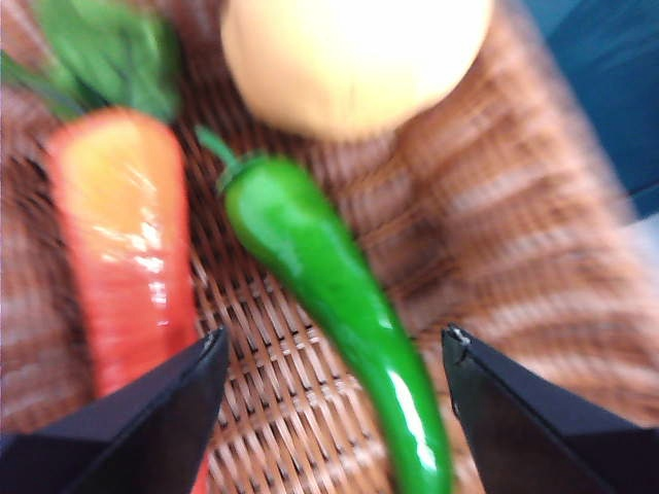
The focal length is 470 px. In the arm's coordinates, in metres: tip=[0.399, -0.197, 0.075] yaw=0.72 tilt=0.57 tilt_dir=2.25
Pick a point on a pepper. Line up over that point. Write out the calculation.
Pepper: pixel (326, 293)
Where the gripper would land: (335, 342)
Error right in the picture: about -0.002 m
Error up in the picture: about 0.015 m
Picture right, in the arm's axes = (cos(yaw), sin(yaw)) = (cos(0.72), sin(0.72)) = (0.752, 0.659)
Picture up, in the arm's axes = (-sin(yaw), cos(yaw)) = (-0.659, 0.752)
Move = error right * picture right + error up * picture up = -0.002 * (0.752, 0.659) + 0.015 * (-0.659, 0.752) = (-0.011, 0.010) m
Goal = tip + move = (0.399, -0.197) + (-0.011, 0.010) = (0.388, -0.187) m
Length of the move = sqrt((-0.011)^2 + 0.010^2) = 0.015 m
Lined up already (within 0.02 m)? 0.015 < 0.02, so yes
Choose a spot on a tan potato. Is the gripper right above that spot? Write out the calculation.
Tan potato: pixel (354, 56)
Where the gripper would land: (335, 342)
Error right in the picture: about 0.007 m
Error up in the picture: about 0.083 m
Picture right, in the arm's axes = (cos(yaw), sin(yaw)) = (cos(0.72), sin(0.72)) = (0.752, 0.659)
Picture up, in the arm's axes = (-sin(yaw), cos(yaw)) = (-0.659, 0.752)
Move = error right * picture right + error up * picture up = 0.007 * (0.752, 0.659) + 0.083 * (-0.659, 0.752) = (-0.049, 0.067) m
Goal = tip + move = (0.399, -0.197) + (-0.049, 0.067) = (0.350, -0.130) m
Length of the move = sqrt((-0.049)^2 + 0.067^2) = 0.083 m
Lined up (within 0.02 m)? 0.083 >= 0.02, so no
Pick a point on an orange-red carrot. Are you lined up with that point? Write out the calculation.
Orange-red carrot: pixel (122, 242)
Where the gripper would land: (335, 342)
Error right in the picture: about -0.069 m
Error up in the picture: about 0.032 m
Picture right, in the arm's axes = (cos(yaw), sin(yaw)) = (cos(0.72), sin(0.72)) = (0.752, 0.659)
Picture up, in the arm's axes = (-sin(yaw), cos(yaw)) = (-0.659, 0.752)
Move = error right * picture right + error up * picture up = -0.069 * (0.752, 0.659) + 0.032 * (-0.659, 0.752) = (-0.073, -0.021) m
Goal = tip + move = (0.399, -0.197) + (-0.073, -0.021) = (0.326, -0.218) m
Length of the move = sqrt((-0.073)^2 + (-0.021)^2) = 0.076 m
Lined up (within 0.02 m)? 0.076 >= 0.02, so no
